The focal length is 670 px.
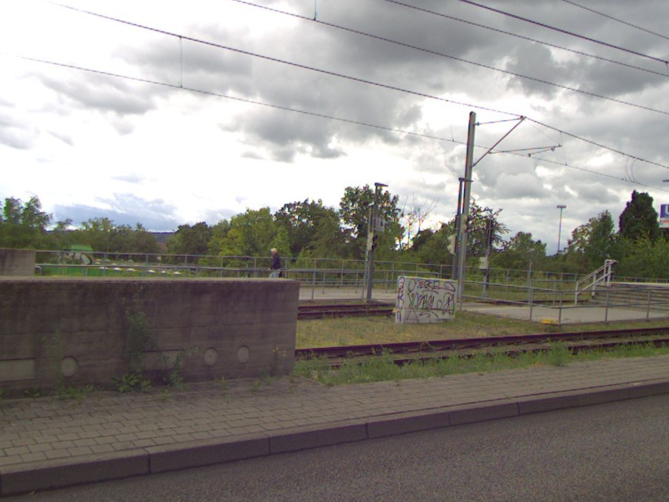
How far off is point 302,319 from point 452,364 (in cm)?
771

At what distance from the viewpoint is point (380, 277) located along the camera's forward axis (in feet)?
113

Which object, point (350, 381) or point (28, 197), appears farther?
point (28, 197)

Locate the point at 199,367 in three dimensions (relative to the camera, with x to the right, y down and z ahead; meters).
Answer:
(-1.41, 1.16, 6.81)

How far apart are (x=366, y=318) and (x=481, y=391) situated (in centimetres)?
1099

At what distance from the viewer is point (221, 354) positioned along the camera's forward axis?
7.00 m

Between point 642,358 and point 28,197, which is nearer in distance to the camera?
point 642,358

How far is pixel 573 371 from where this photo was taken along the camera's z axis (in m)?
8.64

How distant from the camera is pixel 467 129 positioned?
94.8 feet

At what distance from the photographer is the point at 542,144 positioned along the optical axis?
87.1ft

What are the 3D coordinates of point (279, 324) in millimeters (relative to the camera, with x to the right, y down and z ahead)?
(-636, 794, 7430)

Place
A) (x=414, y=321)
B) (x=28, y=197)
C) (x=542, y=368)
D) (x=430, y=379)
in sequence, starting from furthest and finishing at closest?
(x=28, y=197), (x=414, y=321), (x=542, y=368), (x=430, y=379)

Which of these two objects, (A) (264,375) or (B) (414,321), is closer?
(A) (264,375)

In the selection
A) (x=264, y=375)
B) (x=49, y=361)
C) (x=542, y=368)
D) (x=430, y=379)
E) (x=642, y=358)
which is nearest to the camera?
(x=49, y=361)

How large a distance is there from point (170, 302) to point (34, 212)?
26065mm

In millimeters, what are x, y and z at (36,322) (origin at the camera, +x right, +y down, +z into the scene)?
(-2688, 620, 5752)

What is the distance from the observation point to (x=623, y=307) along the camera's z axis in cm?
2380

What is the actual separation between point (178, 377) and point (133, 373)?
0.50m

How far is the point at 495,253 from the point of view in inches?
2573

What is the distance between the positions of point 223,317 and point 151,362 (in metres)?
0.91

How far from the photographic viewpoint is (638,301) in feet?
83.8

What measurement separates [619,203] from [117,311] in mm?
81642

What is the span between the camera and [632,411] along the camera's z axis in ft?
24.2
